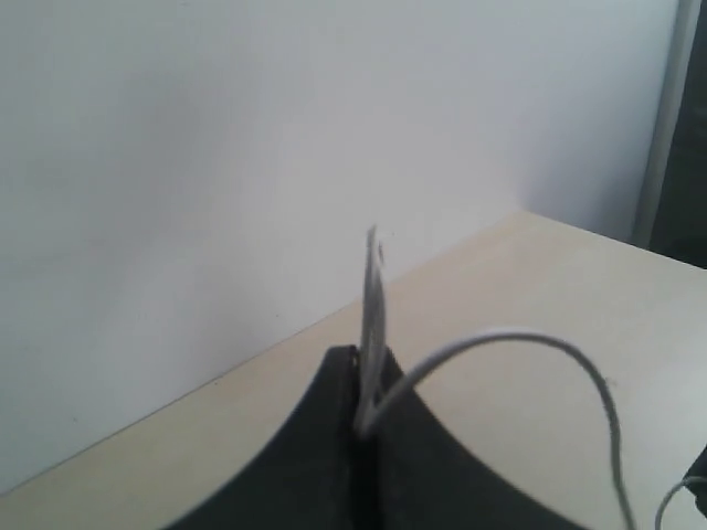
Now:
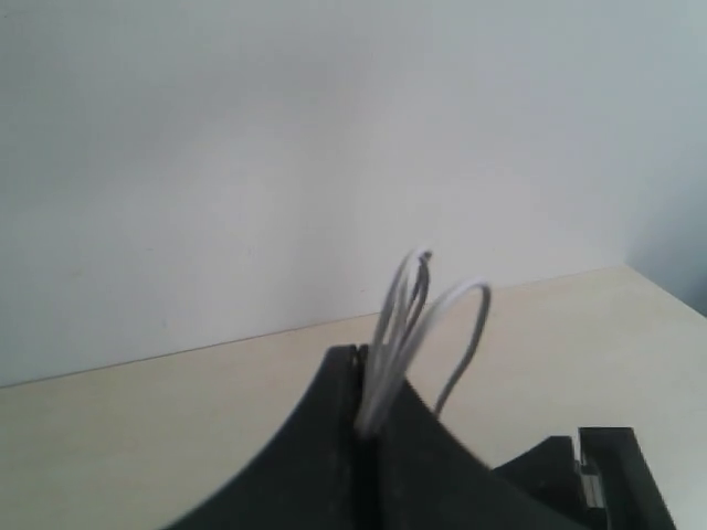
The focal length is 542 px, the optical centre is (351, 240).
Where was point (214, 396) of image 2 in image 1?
[149, 473]
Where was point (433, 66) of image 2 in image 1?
[266, 83]
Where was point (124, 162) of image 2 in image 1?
out of view
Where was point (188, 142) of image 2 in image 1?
[32, 228]
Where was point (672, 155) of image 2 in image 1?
[523, 100]
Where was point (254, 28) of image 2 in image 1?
[62, 95]
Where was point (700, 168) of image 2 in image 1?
[554, 104]
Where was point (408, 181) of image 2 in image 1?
[282, 197]
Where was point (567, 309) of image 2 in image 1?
[477, 269]
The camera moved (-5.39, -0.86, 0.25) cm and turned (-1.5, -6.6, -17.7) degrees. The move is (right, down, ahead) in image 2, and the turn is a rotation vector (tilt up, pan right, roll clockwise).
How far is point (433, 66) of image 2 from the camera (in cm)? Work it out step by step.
In image 1: (266, 83)
Lens distortion: small
Corrected for the turn = (266, 83) rotated by (1.5, 6.6, 17.7) degrees = (382, 60)
Shift in x = 382 - 433 = -51 px
Pixels from centre = 382 - 351 = 31 px
Depth = (focal length * move right - pixels from centre * move ahead) / shift = (542 * (-5.39) - 31 * 0.25) / (-51) = (-2921.38 - 7.75) / (-51) = -2929.13 / (-51) = 57.4 cm
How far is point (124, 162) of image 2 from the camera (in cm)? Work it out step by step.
In image 1: out of view, so can't triangulate
Estimated depth ≈ 49.2 cm
